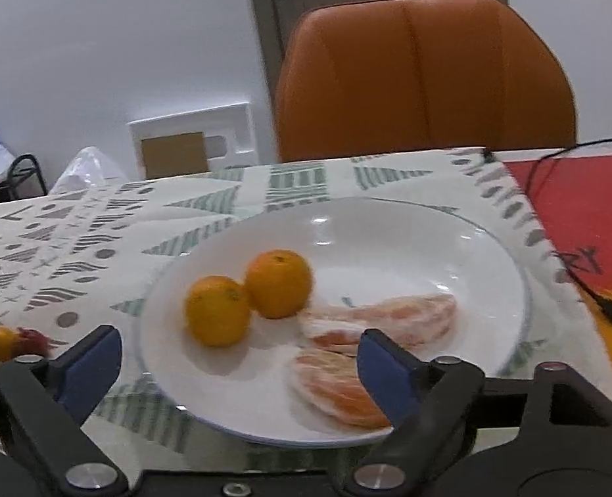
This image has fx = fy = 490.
Relative to the camera, the surface at (193, 148) is deeper than the surface at (25, 268) by 1337 millimeters.
From the surface at (572, 289) to the surface at (16, 349) it is 345 millimeters.
The surface at (296, 313) is at a depth of 292 millimeters.
The camera sees the surface at (10, 138) at a depth of 1775 millimeters.
The picture puts the surface at (16, 349) at a depth of 276 millimeters.
The camera is separated from the surface at (572, 289) by 252 millimeters.
distance from the surface at (296, 313) to the surface at (25, 268) is roughly 271 millimeters
The depth of the surface at (211, 334) is 265 millimeters.
